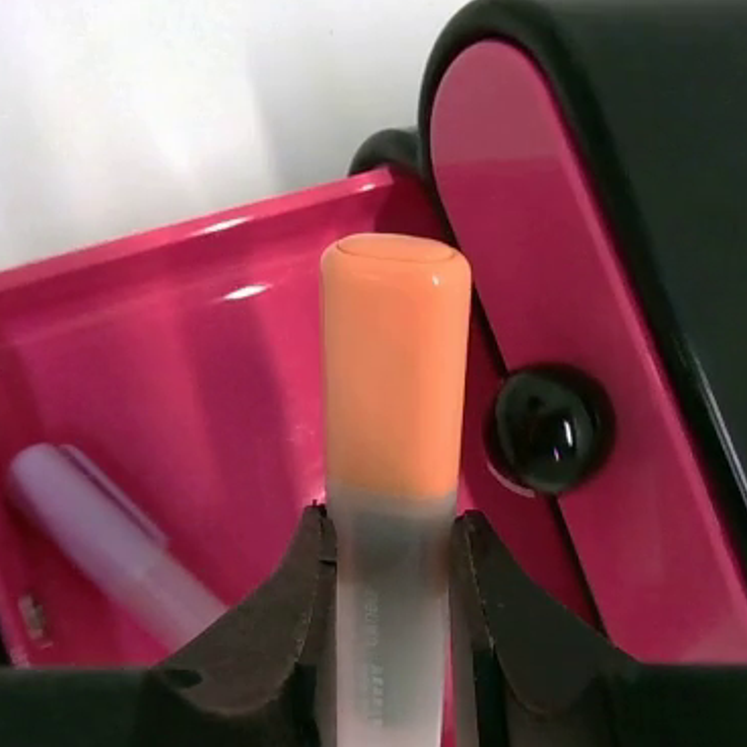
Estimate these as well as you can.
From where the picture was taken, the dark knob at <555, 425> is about 16.8 cm away.
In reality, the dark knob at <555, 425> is 2.6 cm wide.
